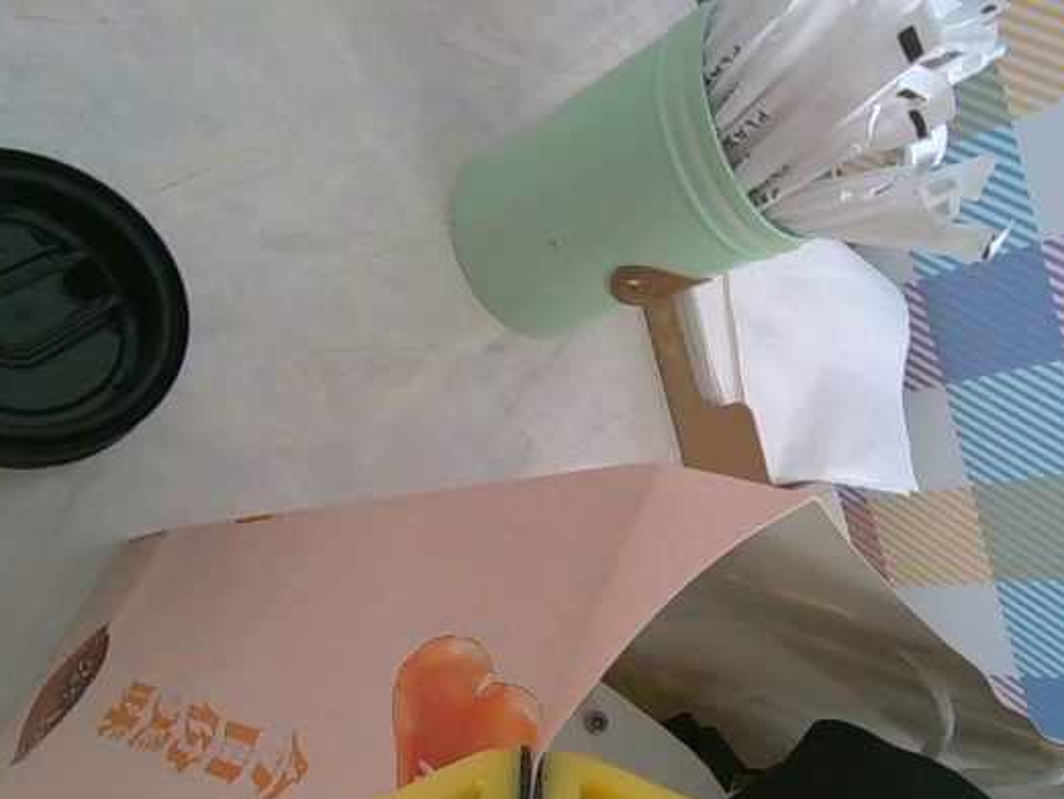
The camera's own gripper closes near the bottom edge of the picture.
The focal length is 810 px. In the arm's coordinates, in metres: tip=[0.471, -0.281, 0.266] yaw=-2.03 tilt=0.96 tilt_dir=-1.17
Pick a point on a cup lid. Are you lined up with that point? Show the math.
Cup lid: at (27, 307)
Spot straight below the gripper: (306, 759)
Offset right in the picture ≈ -0.025 m
Offset up in the picture ≈ 0.126 m
Picture right, in the arm's axes = (cos(yaw), sin(yaw)) = (cos(-2.03), sin(-2.03)) = (-0.443, -0.896)
Picture up, in the arm's axes = (-sin(yaw), cos(yaw)) = (0.896, -0.443)
Move = offset right × picture right + offset up × picture up = -0.025 × (-0.443, -0.896) + 0.126 × (0.896, -0.443) = (0.124, -0.033) m
New position = tip + move = (0.471, -0.281) + (0.124, -0.033) = (0.595, -0.314) m
Length of the move = √(0.124² + (-0.033)²) = 0.128 m
Lined up (within 0.02 m)? 0.128 ≥ 0.02, so no
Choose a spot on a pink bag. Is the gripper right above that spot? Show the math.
Pink bag: at (293, 654)
Spot straight below the gripper: (306, 759)
Offset right in the picture ≈ 0.008 m
Offset up in the picture ≈ 0.018 m
Picture right, in the arm's axes = (cos(yaw), sin(yaw)) = (cos(-2.03), sin(-2.03)) = (-0.443, -0.896)
Picture up, in the arm's axes = (-sin(yaw), cos(yaw)) = (0.896, -0.443)
Move = offset right × picture right + offset up × picture up = 0.008 × (-0.443, -0.896) + 0.018 × (0.896, -0.443) = (0.013, -0.015) m
New position = tip + move = (0.471, -0.281) + (0.013, -0.015) = (0.484, -0.296) m
Length of the move = √(0.013² + (-0.015)²) = 0.01985 m
Lined up (within 0.02 m)? 0.01985 < 0.02, so yes
